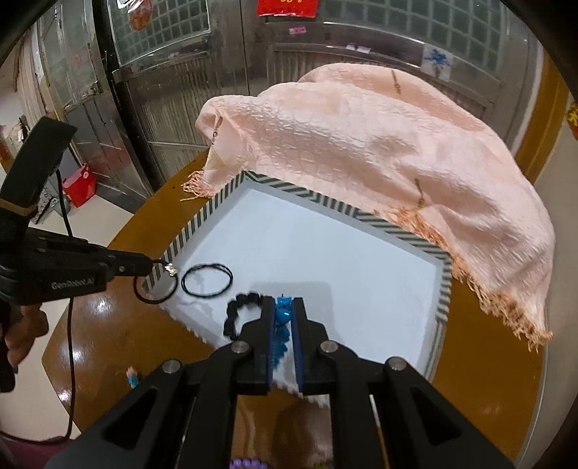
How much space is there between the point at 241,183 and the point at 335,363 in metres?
0.302

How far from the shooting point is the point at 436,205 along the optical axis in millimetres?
289

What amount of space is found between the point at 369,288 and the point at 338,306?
4.7 centimetres

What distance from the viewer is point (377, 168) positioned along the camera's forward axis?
0.943 feet

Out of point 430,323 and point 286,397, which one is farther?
point 430,323

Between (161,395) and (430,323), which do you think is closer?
(161,395)

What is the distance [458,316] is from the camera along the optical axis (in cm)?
21.9

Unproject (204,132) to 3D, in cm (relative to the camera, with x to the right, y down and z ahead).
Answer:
(-14.0, -21.2, 35.7)

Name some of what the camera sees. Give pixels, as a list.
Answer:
- blue beaded bracelet (282, 324)

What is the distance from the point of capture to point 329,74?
39.9cm

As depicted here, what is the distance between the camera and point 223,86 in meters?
0.593

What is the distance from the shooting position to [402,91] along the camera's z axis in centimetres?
33.3

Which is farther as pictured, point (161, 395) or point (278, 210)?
point (278, 210)

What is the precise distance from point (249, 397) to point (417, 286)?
9.55 inches

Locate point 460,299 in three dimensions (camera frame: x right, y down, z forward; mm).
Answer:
(259, 75, 232)

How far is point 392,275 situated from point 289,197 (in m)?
0.183

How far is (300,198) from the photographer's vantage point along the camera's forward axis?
0.311m

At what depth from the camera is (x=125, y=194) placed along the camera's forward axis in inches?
64.64
